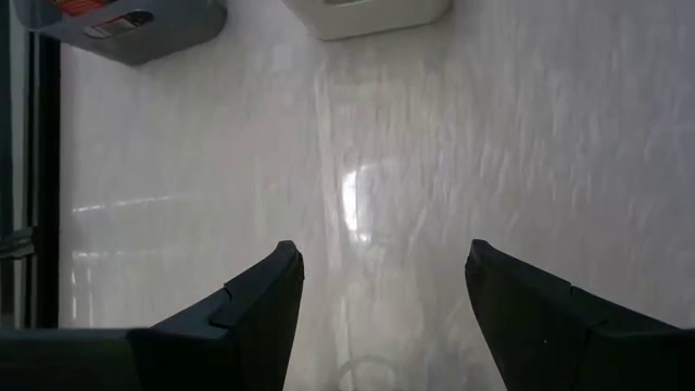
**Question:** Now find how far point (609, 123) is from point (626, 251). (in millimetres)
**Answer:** Estimated: 94 millimetres.

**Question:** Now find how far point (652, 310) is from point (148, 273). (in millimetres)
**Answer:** Estimated: 411 millimetres.

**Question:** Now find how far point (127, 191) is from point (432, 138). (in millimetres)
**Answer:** Estimated: 295 millimetres.

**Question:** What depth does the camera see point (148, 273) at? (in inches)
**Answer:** 13.0 inches from the camera.

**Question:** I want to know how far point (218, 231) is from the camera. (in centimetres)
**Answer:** 31.9 centimetres.

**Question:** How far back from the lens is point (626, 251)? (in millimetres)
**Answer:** 248 millimetres.

